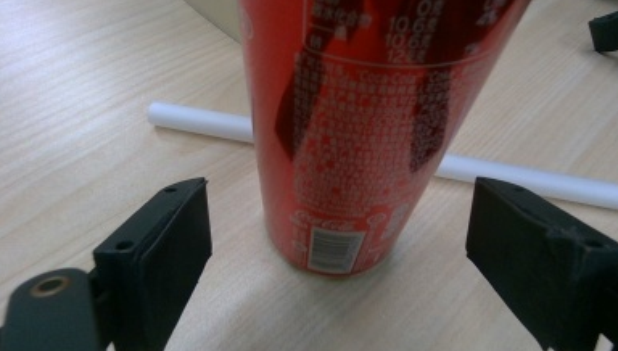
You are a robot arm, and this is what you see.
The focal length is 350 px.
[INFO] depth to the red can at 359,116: 6.9 centimeters.
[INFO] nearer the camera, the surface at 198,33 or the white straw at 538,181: The white straw at 538,181.
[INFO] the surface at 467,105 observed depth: 7.5 centimeters.
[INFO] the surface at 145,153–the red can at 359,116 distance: 13.5 centimeters.
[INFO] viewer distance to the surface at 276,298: 13.3 centimeters.
